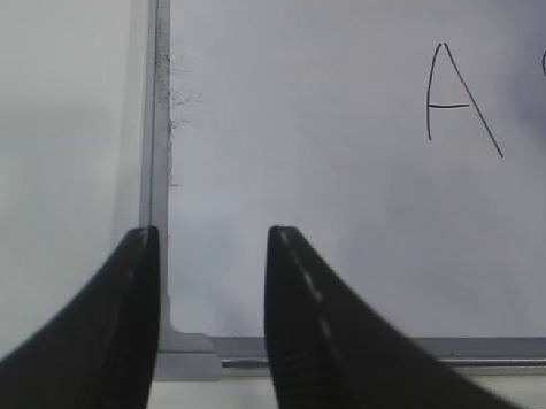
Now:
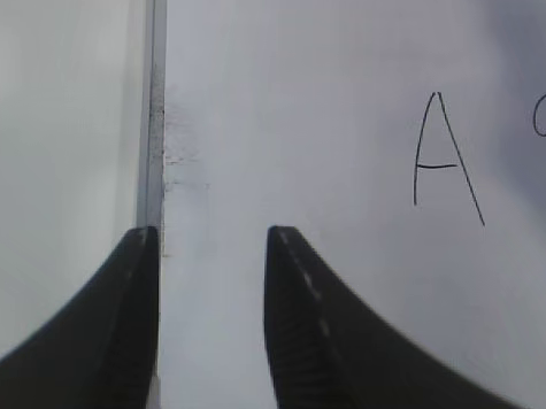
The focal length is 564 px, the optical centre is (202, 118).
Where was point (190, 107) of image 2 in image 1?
[195, 56]
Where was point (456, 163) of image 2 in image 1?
[469, 103]
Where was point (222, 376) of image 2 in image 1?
[235, 297]
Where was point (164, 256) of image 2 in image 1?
[173, 185]
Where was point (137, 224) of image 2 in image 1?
[143, 157]
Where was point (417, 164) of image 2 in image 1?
[429, 104]
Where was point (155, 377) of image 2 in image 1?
[164, 297]
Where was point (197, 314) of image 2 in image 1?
[207, 238]
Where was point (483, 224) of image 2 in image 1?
[501, 156]
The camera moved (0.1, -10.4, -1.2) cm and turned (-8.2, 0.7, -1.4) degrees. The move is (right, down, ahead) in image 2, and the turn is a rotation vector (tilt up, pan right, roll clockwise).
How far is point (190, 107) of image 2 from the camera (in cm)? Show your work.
Match in image 1: (195, 56)
Lens distortion: small
Corrected for the turn = (195, 56) rotated by (8.2, -0.7, 1.4) degrees = (190, -28)
Shift in y = -28 − 107 = -135 px
Pixels from centre = -28 − 118 = -146 px
Depth = (focal length × move down − pixels from centre × move ahead) / shift = (564 × (-10.4) − (-146) × (-1.2)) / (-135) = (-5865.6 − 175.2) / (-135) = -6040.8 / (-135) = 44.7 cm
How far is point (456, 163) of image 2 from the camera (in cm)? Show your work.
Match in image 1: (469, 103)
Lens distortion: small
Corrected for the turn = (469, 103) rotated by (8.2, -0.7, 1.4) degrees = (465, 28)
Shift in y = 28 − 163 = -135 px
Pixels from centre = 28 − 118 = -90 px
Depth = (focal length × move down − pixels from centre × move ahead) / shift = (564 × (-10.4) − (-90) × (-1.2)) / (-135) = (-5865.6 − 108) / (-135) = -5973.6 / (-135) = 44.2 cm
